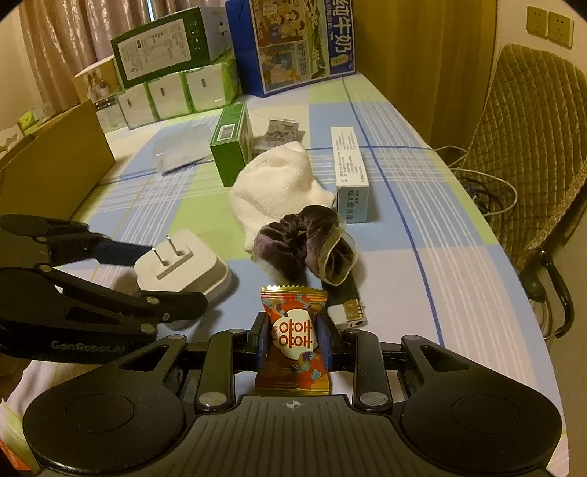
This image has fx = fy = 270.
(1) I want the depth gap: how far behind the point at (290, 21) is the point at (431, 141), in metres? No need to be exact.
Solution: 0.38 m
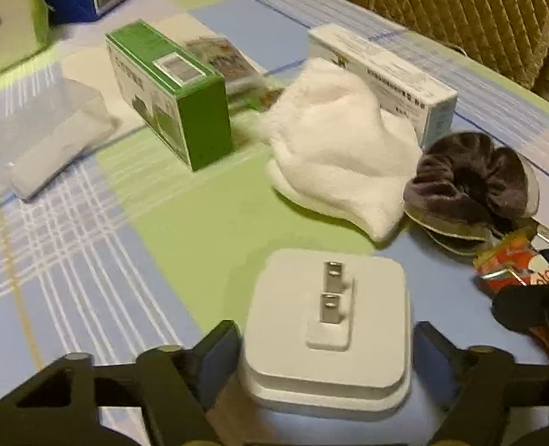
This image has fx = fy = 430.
(2) I want the depth gap: how far behind the point at (2, 260) is the point at (77, 78), in metres? No need to be exact.
Solution: 0.13 m
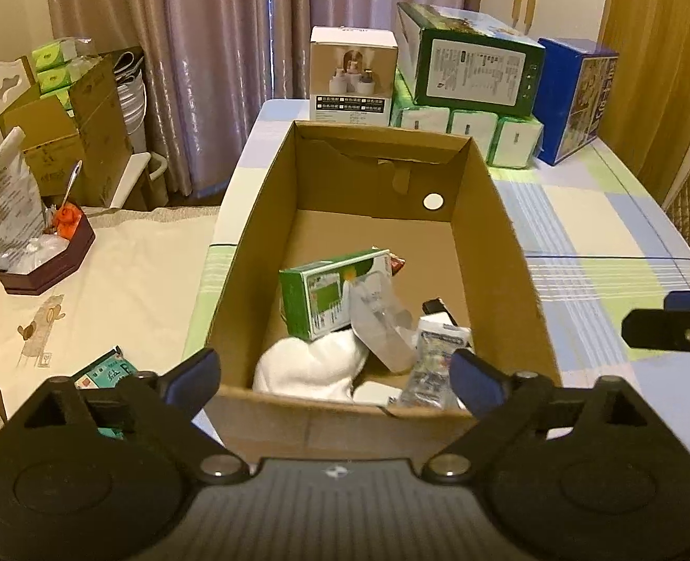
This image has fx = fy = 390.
(3) I want the depth gap: how far behind the point at (562, 479) is the point at (481, 407), in metres? No need to be exact.
Solution: 0.06 m
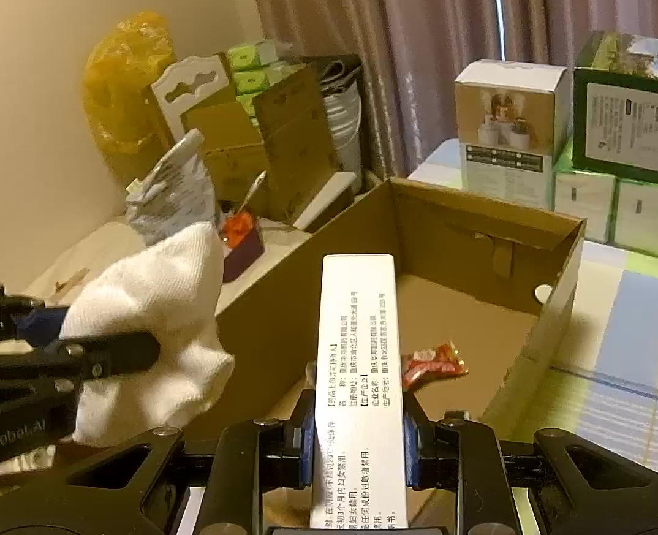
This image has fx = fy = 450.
(4) I want the depth gap: how far behind the point at (473, 489) is the point at (154, 233), in metres? No need to be exact.
Solution: 1.09 m
